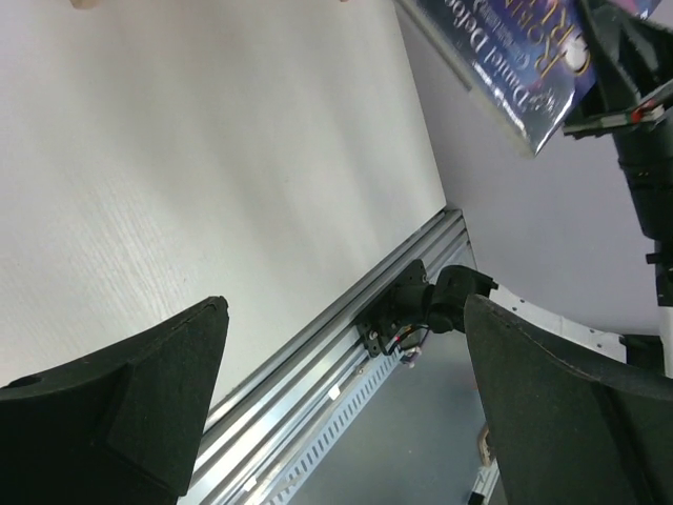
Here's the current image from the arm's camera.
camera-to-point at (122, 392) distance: 82 mm
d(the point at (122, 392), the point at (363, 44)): 662 mm
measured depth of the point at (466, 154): 805 mm
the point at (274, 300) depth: 478 mm
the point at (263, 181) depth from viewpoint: 475 mm
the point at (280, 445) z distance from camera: 469 mm
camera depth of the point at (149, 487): 93 mm
